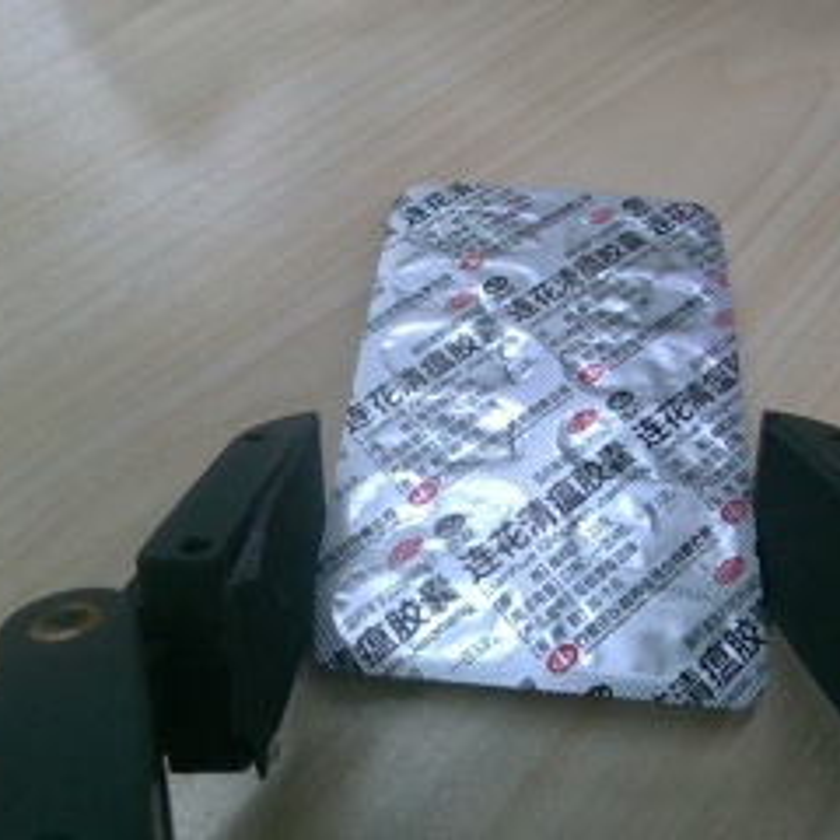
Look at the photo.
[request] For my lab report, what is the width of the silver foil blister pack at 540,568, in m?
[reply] About 0.050 m across.
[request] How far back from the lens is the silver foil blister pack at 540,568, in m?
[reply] Approximately 0.087 m.
